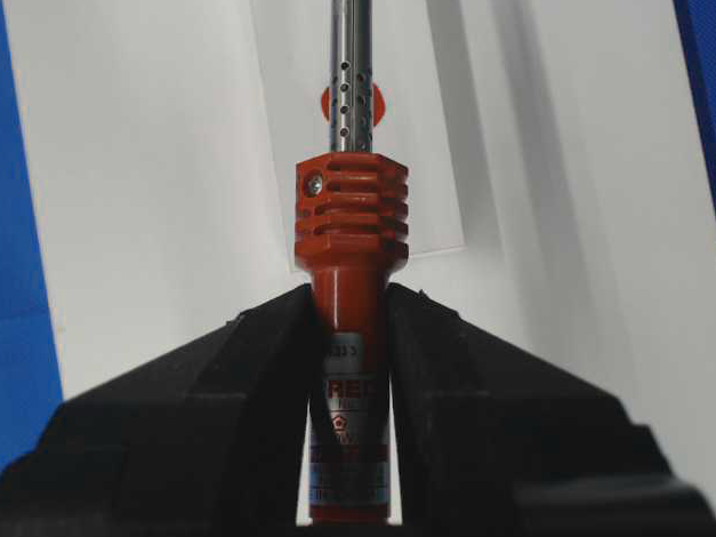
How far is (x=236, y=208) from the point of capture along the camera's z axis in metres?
0.245

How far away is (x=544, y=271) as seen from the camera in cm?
23.9

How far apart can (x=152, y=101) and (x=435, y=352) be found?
0.180 metres

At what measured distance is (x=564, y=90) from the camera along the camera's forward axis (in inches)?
9.57

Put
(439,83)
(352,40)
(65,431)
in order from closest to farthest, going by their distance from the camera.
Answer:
1. (65,431)
2. (352,40)
3. (439,83)

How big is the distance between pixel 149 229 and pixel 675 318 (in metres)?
0.173

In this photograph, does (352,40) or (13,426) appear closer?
(352,40)

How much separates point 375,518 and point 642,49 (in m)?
0.181

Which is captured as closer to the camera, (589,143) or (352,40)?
(352,40)

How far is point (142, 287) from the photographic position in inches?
9.66

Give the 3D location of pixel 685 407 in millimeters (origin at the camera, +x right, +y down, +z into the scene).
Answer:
(104, 44, 234)

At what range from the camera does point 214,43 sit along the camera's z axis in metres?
0.248

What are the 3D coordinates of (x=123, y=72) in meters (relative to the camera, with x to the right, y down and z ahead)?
(-0.078, -0.066, 0.249)

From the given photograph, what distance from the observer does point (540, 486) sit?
0.223 ft

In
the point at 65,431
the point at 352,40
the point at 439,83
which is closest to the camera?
the point at 65,431

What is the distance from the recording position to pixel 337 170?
0.488 feet

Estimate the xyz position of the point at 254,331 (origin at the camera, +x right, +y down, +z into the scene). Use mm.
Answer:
(-16, 10, 112)

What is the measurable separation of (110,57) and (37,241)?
6.7 cm

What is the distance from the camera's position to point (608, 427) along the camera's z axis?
75mm

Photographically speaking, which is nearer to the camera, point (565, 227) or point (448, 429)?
point (448, 429)

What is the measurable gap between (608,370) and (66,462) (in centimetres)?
19.8

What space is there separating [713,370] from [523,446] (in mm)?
189

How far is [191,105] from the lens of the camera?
0.248 m
